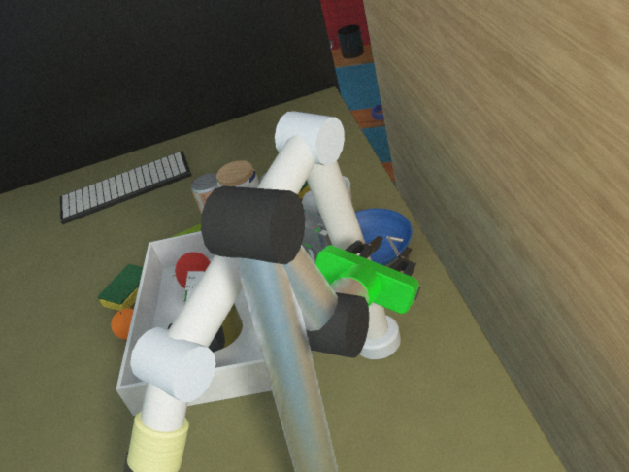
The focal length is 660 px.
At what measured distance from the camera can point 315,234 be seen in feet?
3.886

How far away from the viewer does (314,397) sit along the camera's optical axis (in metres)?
0.673

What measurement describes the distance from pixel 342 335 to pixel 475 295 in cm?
107.4

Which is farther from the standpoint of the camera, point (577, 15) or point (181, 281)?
point (181, 281)

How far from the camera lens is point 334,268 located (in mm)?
794

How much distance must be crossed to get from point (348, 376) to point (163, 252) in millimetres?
538

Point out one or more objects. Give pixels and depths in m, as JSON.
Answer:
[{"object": "keyboard", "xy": [123, 186], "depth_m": 1.757}, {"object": "sponge", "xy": [122, 288], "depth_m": 1.392}]

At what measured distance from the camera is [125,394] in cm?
111.7

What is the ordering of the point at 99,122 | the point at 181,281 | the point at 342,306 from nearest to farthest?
1. the point at 342,306
2. the point at 181,281
3. the point at 99,122

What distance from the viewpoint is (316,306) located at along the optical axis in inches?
24.77

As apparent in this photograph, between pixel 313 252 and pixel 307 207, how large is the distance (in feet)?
0.806

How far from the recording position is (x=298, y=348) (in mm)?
634

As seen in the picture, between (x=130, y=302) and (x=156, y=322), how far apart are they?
9.7 cm

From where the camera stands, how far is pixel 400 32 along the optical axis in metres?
1.568

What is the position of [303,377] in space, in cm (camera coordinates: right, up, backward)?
(-1.1, -14.0, -65.1)

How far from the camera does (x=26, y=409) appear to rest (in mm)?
1224

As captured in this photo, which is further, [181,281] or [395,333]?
[181,281]

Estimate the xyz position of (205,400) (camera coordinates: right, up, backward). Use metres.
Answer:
(-0.190, -0.286, -1.137)
